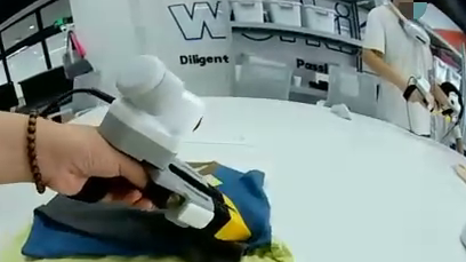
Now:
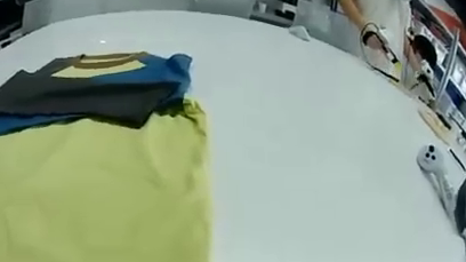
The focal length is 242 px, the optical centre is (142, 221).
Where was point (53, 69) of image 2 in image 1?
hidden
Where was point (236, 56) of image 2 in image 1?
[300, 161]
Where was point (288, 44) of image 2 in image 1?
[333, 127]
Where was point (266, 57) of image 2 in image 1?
[325, 157]
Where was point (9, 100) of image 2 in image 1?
[78, 212]
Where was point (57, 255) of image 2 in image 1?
out of view
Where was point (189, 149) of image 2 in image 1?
out of view
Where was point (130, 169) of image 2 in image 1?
out of view
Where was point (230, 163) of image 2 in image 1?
out of view
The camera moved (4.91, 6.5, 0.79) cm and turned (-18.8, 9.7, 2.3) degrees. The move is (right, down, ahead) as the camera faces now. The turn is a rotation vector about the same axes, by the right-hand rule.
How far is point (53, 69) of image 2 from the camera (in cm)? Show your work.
In image 1: hidden, so can't triangulate
Depth: about 34.6 cm
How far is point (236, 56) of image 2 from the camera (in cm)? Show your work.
In image 1: (300, 161)
Lens distortion: too large to triangulate
Depth: about 35.2 cm
